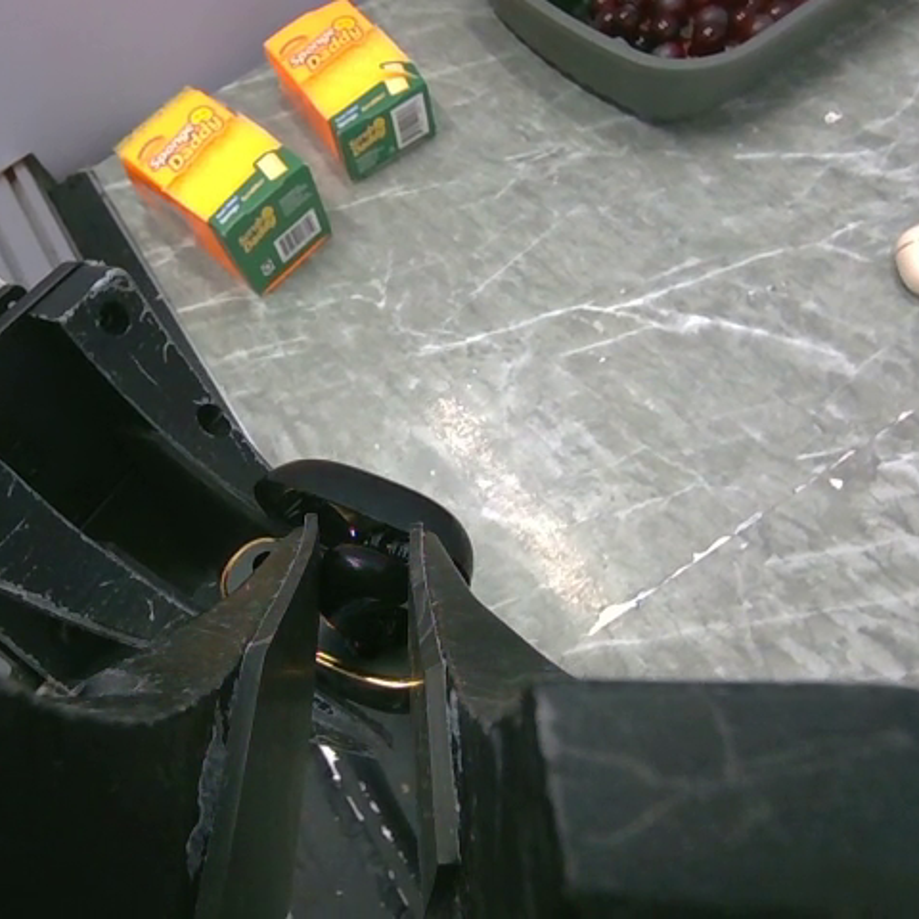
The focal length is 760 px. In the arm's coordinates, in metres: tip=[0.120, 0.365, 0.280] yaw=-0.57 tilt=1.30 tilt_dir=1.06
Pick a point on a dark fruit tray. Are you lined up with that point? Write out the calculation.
Dark fruit tray: pixel (655, 87)
Where the gripper would land if lowered straight down: (372, 557)
Error right in the image ≈ 0.125 m
Error up in the image ≈ 0.361 m
Image right, in the arm's axes = (cos(yaw), sin(yaw)) = (cos(-0.57), sin(-0.57)) = (0.842, -0.540)
Image up, in the arm's axes = (-sin(yaw), cos(yaw)) = (0.540, 0.842)
Move = error right * image right + error up * image up = 0.125 * (0.842, -0.540) + 0.361 * (0.540, 0.842) = (0.300, 0.236) m
Goal = tip + move = (0.120, 0.365) + (0.300, 0.236) = (0.420, 0.601) m
Length of the move = sqrt(0.300^2 + 0.236^2) = 0.382 m
Lined up (within 0.02 m)? 0.382 >= 0.02, so no
